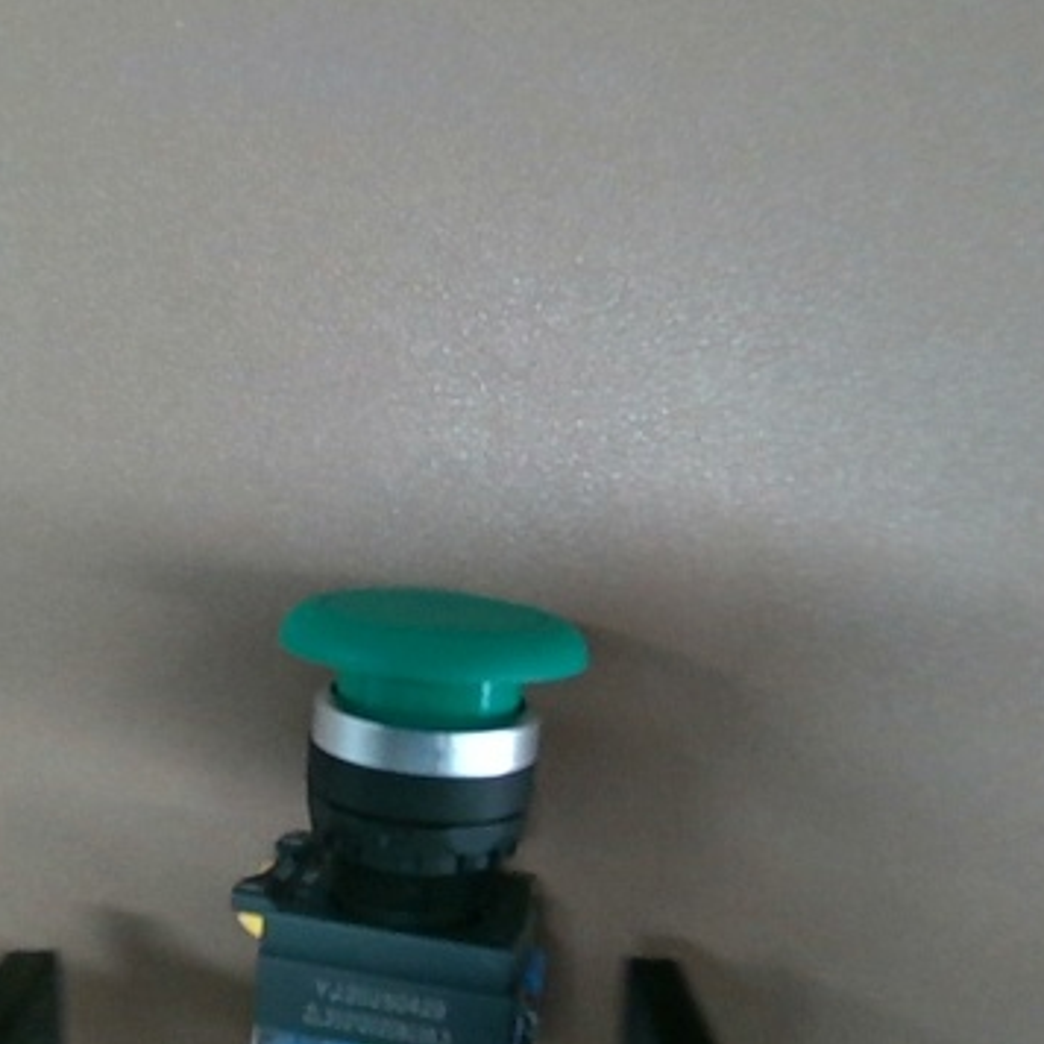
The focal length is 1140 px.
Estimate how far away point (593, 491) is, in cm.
16.1
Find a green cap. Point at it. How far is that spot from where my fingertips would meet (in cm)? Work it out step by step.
Where the fingertips would meet: at (352, 1001), depth ≈ 16.4 cm
Green cap: at (429, 658), depth ≈ 13.3 cm
Ahead = object depth - fingertip depth = 13.3 - 16.4 = -3.1 cm
Right of the fingertips ≈ 1.1 cm
Down from the fingertips ≈ -5.2 cm
Straight-line distance = √(ahead² + right² + down²) = √((-3.1)² + 1.1² + (-5.2)²) = 6.2 cm
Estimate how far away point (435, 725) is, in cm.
13.4
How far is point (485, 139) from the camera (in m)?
0.16
